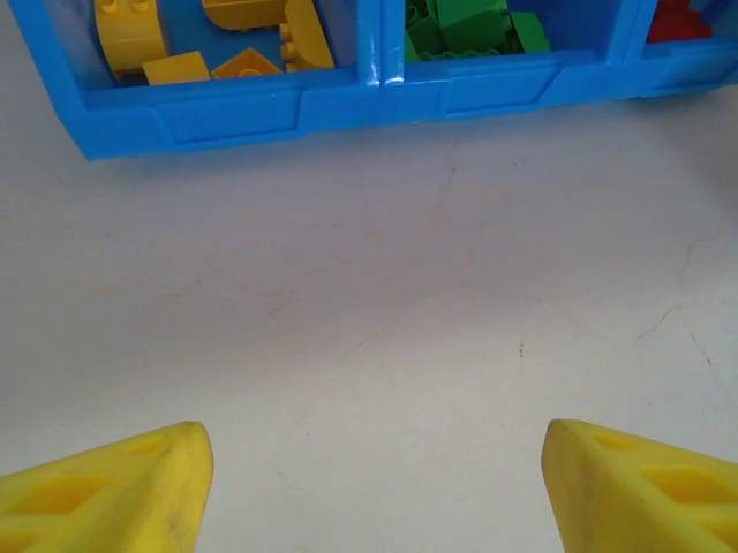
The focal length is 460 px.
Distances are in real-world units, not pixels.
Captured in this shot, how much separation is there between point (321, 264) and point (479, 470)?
0.13 metres

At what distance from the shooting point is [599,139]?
0.32 m

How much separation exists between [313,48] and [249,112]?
0.07m

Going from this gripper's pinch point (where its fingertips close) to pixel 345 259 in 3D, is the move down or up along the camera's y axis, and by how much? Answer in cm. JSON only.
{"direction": "up", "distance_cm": 4.4}

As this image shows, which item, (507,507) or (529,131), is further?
(529,131)

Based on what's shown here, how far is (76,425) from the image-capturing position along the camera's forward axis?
20.2 cm

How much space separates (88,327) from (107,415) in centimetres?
4.4

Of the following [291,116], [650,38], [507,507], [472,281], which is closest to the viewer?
[507,507]

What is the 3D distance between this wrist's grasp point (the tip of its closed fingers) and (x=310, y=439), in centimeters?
13.1

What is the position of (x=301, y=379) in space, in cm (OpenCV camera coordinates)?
(-3.4, 5.1, 22.5)

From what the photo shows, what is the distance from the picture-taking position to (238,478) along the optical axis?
0.667 ft

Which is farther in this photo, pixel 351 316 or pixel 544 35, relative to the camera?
pixel 544 35

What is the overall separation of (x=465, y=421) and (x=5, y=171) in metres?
0.28

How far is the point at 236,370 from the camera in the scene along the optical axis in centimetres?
22.2

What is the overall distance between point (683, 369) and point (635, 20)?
0.648 feet

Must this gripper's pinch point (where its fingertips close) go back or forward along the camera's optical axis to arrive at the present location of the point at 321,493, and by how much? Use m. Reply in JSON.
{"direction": "forward", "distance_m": 0.112}

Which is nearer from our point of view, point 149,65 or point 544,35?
point 149,65

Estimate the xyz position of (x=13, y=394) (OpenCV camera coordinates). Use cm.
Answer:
(-16.1, 5.4, 20.3)

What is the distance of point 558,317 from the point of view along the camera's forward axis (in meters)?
0.26

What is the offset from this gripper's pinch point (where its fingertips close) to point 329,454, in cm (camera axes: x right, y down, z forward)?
(-2.1, 4.9, 11.9)

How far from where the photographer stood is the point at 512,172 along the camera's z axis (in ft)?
0.97

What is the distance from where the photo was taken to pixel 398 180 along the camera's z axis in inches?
11.00

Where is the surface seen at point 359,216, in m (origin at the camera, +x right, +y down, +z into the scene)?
(-0.006, -0.035, 0.266)

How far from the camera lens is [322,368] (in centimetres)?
22.8

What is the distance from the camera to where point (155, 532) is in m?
0.07

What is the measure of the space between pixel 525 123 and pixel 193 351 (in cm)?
25.8

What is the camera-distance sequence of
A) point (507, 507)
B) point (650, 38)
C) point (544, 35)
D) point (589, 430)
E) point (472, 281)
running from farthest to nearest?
1. point (650, 38)
2. point (544, 35)
3. point (472, 281)
4. point (507, 507)
5. point (589, 430)
